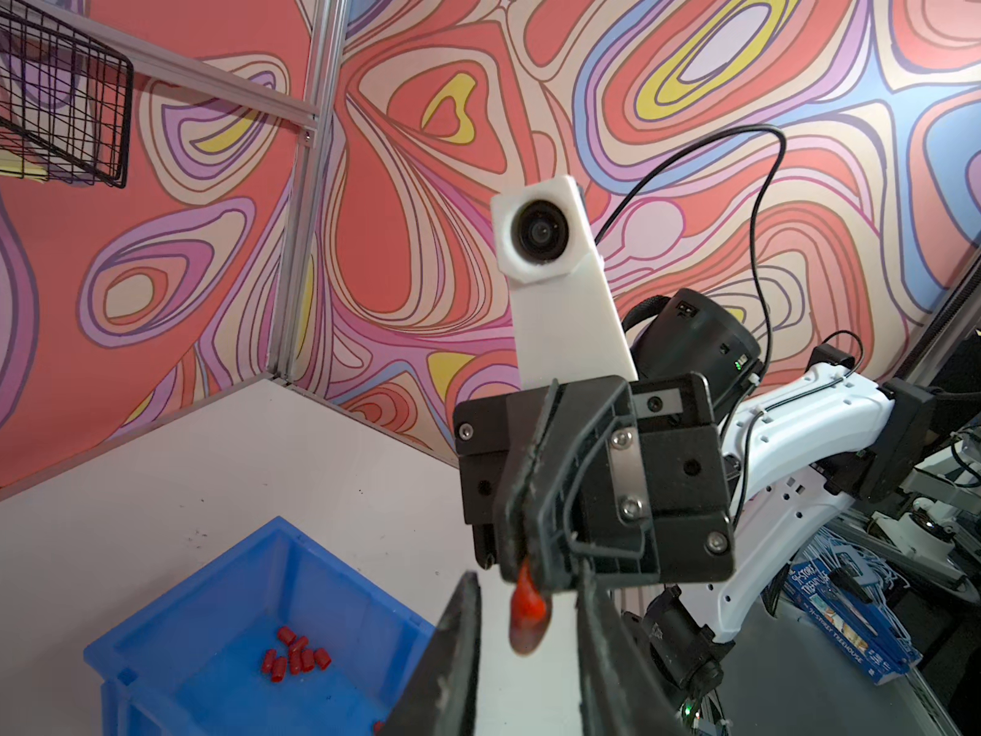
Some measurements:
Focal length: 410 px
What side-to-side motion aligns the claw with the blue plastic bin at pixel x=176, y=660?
left 29.5 cm
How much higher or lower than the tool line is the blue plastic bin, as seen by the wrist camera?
down 28.0 cm
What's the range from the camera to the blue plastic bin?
about 34.8 cm
